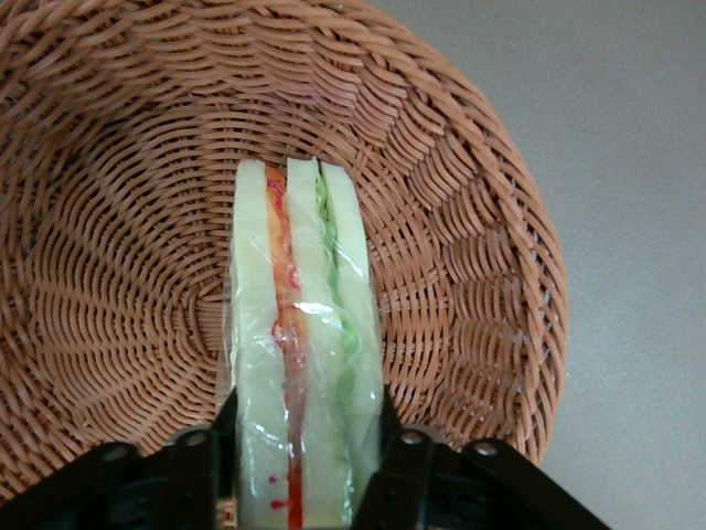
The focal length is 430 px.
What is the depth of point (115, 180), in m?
0.206
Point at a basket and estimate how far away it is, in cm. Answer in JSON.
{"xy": [136, 102], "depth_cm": 19.1}
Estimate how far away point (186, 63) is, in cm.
17.8
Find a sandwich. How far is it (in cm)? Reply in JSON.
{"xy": [305, 353], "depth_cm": 13.4}
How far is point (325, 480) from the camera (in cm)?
12.5
